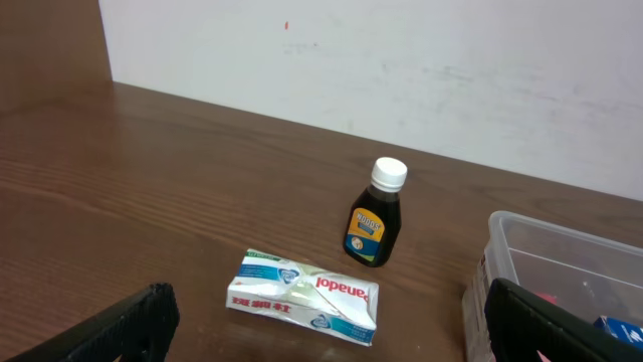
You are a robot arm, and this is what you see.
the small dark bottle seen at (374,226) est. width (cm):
4.6
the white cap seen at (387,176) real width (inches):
1.2
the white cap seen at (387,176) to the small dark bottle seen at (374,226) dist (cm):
5.5
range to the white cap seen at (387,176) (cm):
28.9
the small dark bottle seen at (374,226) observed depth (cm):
31.5
